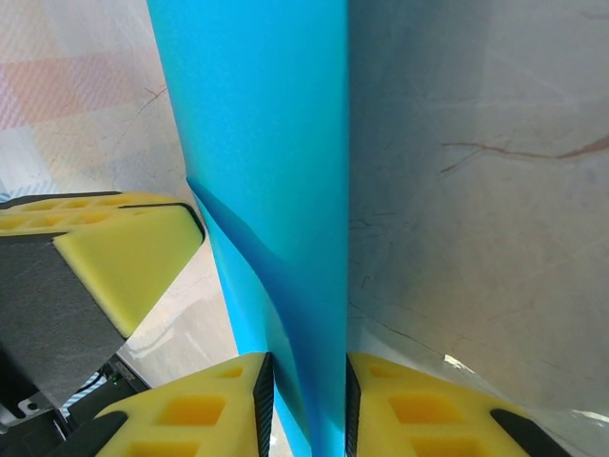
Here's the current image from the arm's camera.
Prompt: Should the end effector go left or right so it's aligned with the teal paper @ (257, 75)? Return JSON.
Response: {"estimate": "left"}

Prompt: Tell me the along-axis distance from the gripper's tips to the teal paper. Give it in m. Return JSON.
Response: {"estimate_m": 0.017}

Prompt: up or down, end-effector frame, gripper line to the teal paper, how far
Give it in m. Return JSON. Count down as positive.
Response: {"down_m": -0.067}

